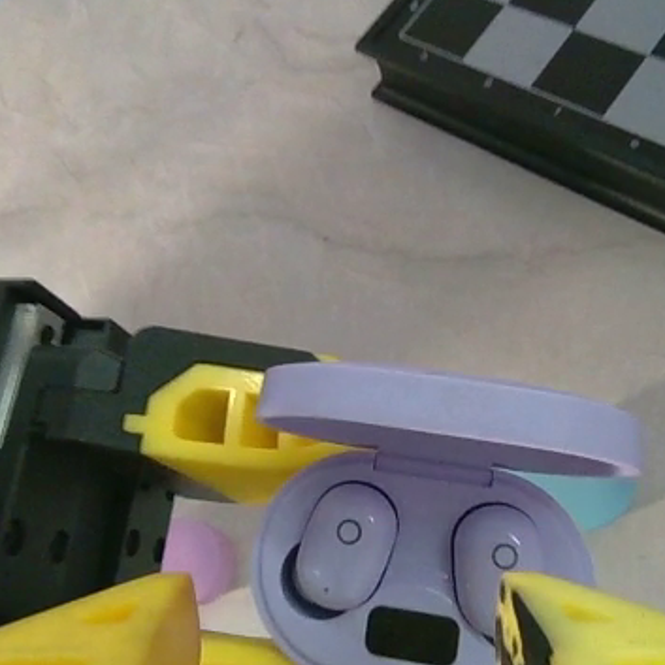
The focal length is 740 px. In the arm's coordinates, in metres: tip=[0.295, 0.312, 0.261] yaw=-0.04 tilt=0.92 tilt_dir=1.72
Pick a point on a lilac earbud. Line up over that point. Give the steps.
Lilac earbud: pixel (345, 554)
Going straight down, the gripper lands at: (396, 628)
Error right in the picture ≈ -0.006 m
Error up in the picture ≈ 0.012 m
Picture right, in the arm's axes = (cos(yaw), sin(yaw)) = (cos(-0.04), sin(-0.04)) = (0.999, -0.040)
Picture up, in the arm's axes = (-sin(yaw), cos(yaw)) = (0.040, 0.999)
Move = error right × picture right + error up × picture up = -0.006 × (0.999, -0.040) + 0.012 × (0.040, 0.999) = (-0.006, 0.012) m
Target = tip + move = (0.295, 0.312) + (-0.006, 0.012) = (0.289, 0.324) m
Length of the move = √((-0.006)² + 0.012²) = 0.013 m
Lined up to begin with (within 0.02 m)? 0.013 < 0.02, so yes
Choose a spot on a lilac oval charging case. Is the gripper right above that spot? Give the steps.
Lilac oval charging case: pixel (387, 545)
Going straight down, the gripper lands at: (396, 628)
Error right in the picture ≈ 0.000 m
Error up in the picture ≈ 0.013 m
Picture right, in the arm's axes = (cos(yaw), sin(yaw)) = (cos(-0.04), sin(-0.04)) = (0.999, -0.040)
Picture up, in the arm's axes = (-sin(yaw), cos(yaw)) = (0.040, 0.999)
Move = error right × picture right + error up × picture up = 0.000 × (0.999, -0.040) + 0.013 × (0.040, 0.999) = (0.001, 0.013) m
Target = tip + move = (0.295, 0.312) + (0.001, 0.013) = (0.296, 0.325) m
Length of the move = √(0.001² + 0.013²) = 0.013 m
Lined up (within 0.02 m)? 0.013 < 0.02, so yes
